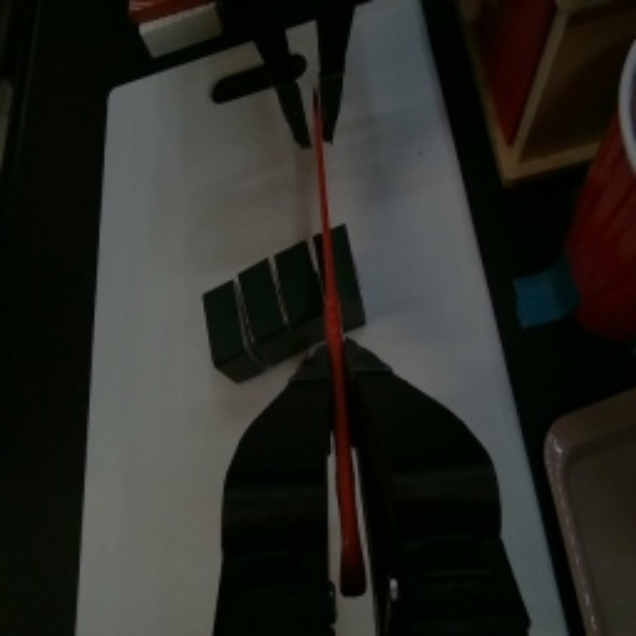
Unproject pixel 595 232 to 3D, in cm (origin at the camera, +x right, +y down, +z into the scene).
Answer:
(12.2, -2.9, 17.0)

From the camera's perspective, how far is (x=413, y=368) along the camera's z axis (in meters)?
0.220

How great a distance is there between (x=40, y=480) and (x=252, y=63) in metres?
0.265

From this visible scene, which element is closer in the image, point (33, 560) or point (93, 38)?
point (33, 560)

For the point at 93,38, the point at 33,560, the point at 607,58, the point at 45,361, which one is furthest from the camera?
the point at 93,38

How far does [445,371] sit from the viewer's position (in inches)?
8.52

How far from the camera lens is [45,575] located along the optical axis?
0.747 ft

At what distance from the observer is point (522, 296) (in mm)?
220

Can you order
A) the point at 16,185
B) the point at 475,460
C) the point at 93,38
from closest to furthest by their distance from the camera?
the point at 475,460
the point at 16,185
the point at 93,38

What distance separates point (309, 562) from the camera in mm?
70

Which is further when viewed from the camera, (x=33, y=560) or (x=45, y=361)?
(x=45, y=361)

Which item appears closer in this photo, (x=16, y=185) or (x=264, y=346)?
(x=264, y=346)

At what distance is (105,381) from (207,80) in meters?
0.188

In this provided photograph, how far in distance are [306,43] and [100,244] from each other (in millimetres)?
192

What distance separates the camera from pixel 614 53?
0.186 m

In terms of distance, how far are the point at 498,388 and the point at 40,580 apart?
0.904 ft

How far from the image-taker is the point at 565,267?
0.215 metres

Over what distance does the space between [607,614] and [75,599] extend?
0.275m

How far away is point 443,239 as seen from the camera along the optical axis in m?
0.237

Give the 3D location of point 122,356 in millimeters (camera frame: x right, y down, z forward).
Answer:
(-131, 19, 256)

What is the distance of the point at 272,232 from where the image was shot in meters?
0.260

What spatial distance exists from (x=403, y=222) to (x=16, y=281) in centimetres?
28.6

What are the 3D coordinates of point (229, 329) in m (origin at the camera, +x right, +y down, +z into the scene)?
(-0.050, 0.004, 0.215)
